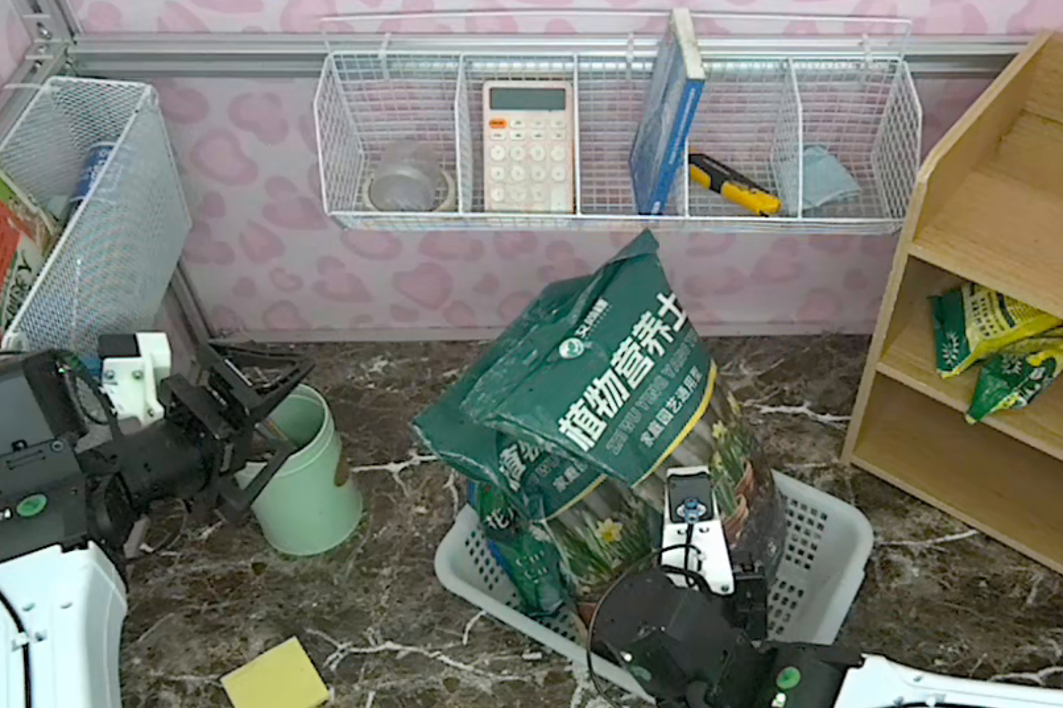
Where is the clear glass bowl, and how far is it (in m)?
(392, 189), 0.984 m
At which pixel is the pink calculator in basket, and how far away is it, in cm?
(529, 161), 96.5 cm
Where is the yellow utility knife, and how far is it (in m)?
(745, 190), 0.984 m
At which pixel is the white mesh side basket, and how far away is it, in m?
(118, 182), 0.890 m
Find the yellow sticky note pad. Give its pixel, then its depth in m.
(268, 694), 0.936 m
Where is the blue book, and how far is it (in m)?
(668, 103), 0.893 m
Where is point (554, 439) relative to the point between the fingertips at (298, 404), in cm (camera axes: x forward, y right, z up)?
-1.1, 19.9, -2.7
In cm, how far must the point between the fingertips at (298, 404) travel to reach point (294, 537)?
32.2
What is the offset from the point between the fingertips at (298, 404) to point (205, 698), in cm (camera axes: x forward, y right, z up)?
16.9, -14.4, -27.7
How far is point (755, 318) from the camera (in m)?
1.259
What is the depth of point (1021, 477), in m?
1.066
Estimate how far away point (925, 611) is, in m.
0.987
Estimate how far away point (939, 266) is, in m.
0.851
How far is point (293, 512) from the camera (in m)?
1.002
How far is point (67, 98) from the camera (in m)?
0.919
